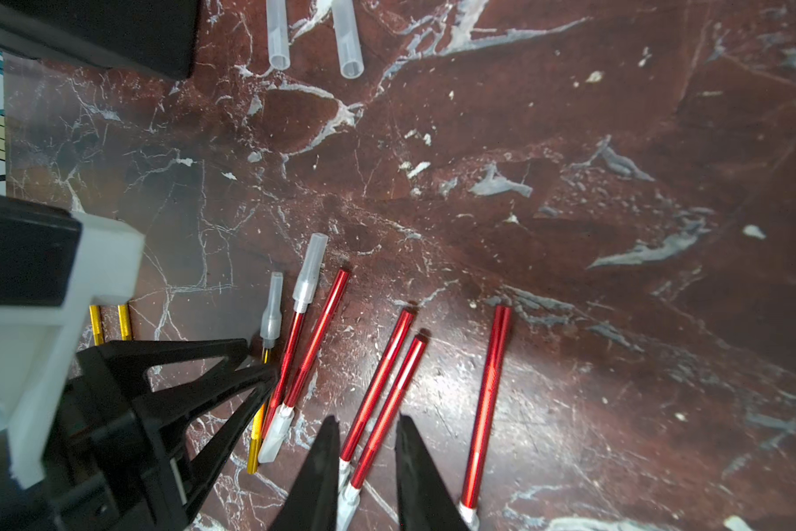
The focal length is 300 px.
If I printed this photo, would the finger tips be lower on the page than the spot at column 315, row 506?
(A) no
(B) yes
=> (A) no
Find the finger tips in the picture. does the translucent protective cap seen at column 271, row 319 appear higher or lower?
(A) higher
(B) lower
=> (A) higher
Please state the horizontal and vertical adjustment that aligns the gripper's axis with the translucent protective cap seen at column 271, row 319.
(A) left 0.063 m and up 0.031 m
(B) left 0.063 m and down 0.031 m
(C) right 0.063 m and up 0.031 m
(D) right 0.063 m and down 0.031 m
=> (B) left 0.063 m and down 0.031 m
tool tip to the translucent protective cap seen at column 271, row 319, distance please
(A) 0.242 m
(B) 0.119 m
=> (B) 0.119 m
